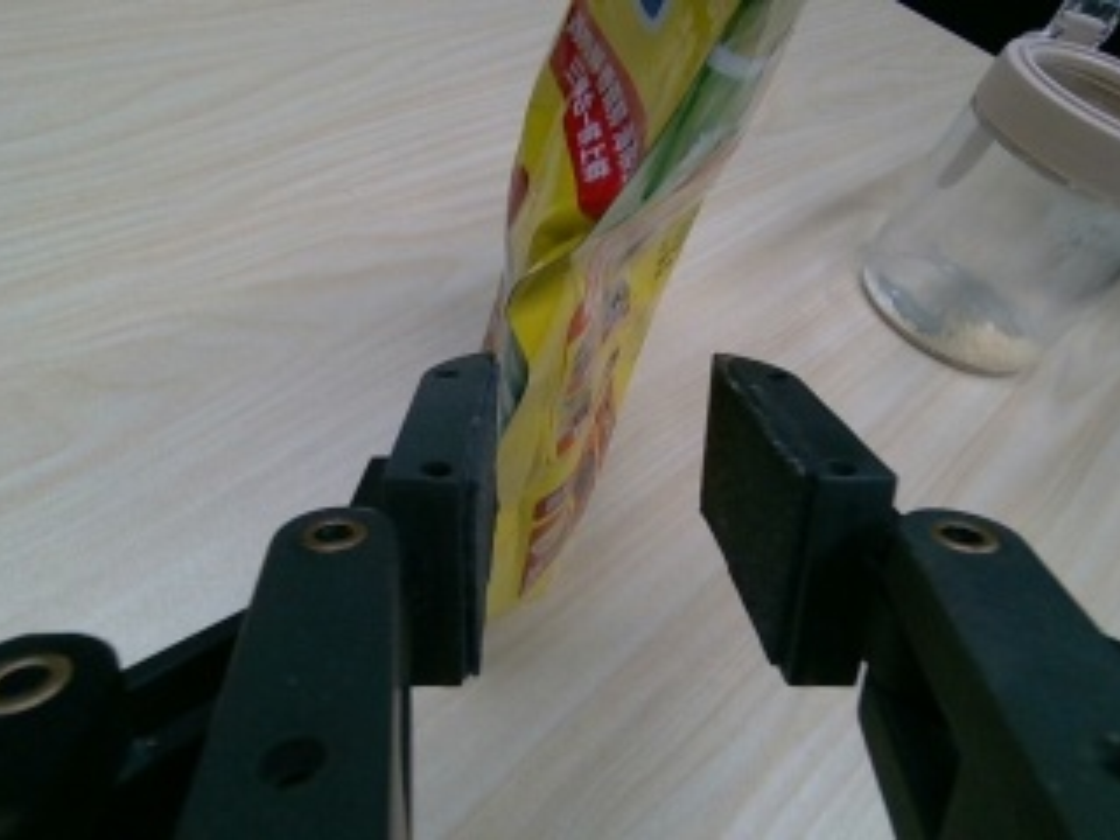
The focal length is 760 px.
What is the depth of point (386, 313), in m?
0.233
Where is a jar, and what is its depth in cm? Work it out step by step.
Pixel: (1037, 211)
Opposite edges: (963, 108), (1115, 277)
Size in the image = sqrt((1115 - 963)^2 + (277 - 108)^2) = 227 px
Real size: about 7.7 cm
Distance from the camera = focal length * real size / size in the image = 760 * 7.7 / 227 = 25.8 cm
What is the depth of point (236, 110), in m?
0.280
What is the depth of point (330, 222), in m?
0.253
